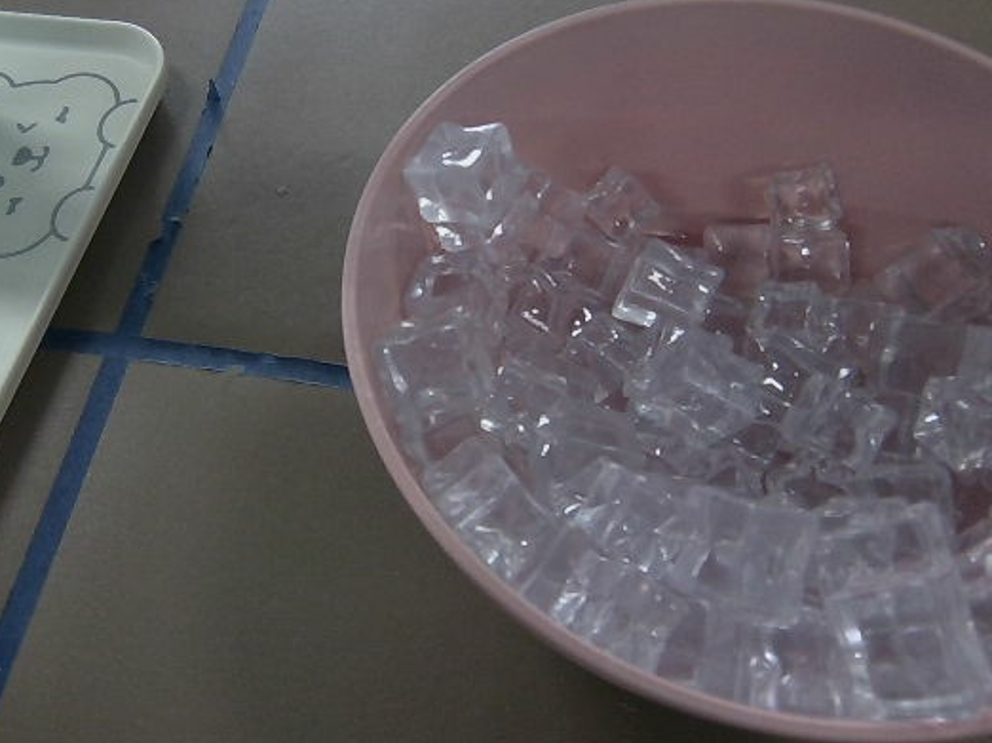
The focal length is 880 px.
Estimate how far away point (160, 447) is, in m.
0.303
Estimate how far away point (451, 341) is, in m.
0.234
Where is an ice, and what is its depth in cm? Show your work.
Location: (669, 287)
Opposite edges: (629, 275), (705, 309)
Apparent span = √((705 - 629)² + (309 - 275)²) = 83 px
Physical span ≈ 2.4 cm
Depth = focal length × physical span / apparent span = 880 × 2.4 / 83 = 25.4 cm
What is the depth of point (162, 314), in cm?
33.2
